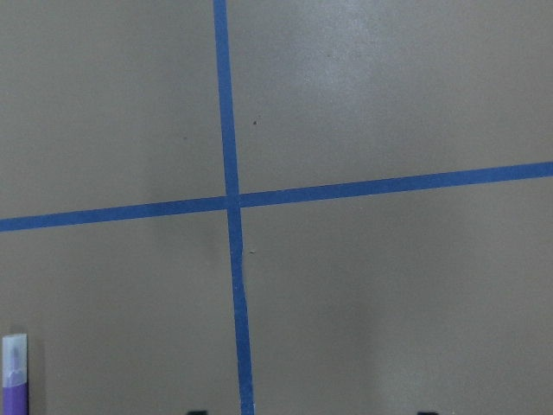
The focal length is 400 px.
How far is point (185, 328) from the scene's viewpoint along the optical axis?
11.52 inches

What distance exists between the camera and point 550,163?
0.27 meters

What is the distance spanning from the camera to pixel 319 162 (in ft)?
0.96

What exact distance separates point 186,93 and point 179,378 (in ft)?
0.70

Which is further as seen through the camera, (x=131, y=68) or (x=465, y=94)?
(x=131, y=68)

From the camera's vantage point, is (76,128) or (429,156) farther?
(76,128)

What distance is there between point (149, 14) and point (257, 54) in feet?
0.31

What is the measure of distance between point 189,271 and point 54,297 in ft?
0.36

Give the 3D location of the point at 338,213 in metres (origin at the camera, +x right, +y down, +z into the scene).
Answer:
(0.044, 0.006, 0.287)

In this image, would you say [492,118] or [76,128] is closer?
[492,118]

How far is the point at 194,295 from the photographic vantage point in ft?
0.96

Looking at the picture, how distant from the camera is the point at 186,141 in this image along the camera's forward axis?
0.999 ft

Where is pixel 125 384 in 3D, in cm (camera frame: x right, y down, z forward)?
(-11.1, 13.2, 29.4)

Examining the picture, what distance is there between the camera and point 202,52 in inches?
12.15

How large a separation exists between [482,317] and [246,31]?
268mm

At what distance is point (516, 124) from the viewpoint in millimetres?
277

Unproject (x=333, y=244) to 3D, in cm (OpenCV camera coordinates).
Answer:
(4.1, 2.7, 28.6)

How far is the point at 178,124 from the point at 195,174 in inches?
1.62

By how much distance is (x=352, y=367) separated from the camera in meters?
0.28

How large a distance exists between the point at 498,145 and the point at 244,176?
0.18m

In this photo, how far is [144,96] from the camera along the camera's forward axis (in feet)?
1.02
